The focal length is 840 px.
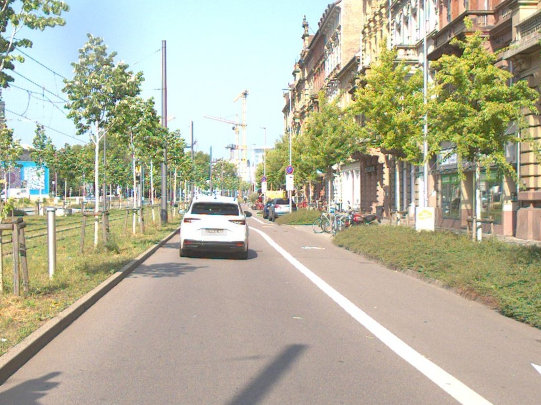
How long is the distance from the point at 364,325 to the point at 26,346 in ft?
15.1

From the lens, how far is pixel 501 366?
8.10 m

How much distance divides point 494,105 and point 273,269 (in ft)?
21.9

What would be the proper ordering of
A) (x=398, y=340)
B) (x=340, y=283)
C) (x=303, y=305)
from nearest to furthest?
1. (x=398, y=340)
2. (x=303, y=305)
3. (x=340, y=283)

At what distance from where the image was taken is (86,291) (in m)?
12.3

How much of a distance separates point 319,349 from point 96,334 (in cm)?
248

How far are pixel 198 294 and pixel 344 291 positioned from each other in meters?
2.69

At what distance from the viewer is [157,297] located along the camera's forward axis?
12786 millimetres

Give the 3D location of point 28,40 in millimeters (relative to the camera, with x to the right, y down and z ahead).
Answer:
(-3510, -2244, 11989)

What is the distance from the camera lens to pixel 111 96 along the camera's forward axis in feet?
71.8

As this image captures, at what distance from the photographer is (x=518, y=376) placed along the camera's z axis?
7663mm

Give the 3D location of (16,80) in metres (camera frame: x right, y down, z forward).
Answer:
(-3.73, -1.71, 12.15)

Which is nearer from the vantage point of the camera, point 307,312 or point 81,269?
point 307,312

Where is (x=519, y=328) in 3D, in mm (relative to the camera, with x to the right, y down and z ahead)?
(3198, 1545, 10924)

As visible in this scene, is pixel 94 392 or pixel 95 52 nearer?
pixel 94 392

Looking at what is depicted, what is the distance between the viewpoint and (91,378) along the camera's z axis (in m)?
6.98

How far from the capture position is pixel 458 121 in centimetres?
2155

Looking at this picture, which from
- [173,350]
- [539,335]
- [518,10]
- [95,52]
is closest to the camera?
[173,350]

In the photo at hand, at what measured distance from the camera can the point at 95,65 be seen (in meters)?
21.5

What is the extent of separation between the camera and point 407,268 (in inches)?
768

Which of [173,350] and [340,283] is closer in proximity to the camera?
[173,350]

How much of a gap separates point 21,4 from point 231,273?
7627mm

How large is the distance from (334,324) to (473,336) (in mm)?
1687
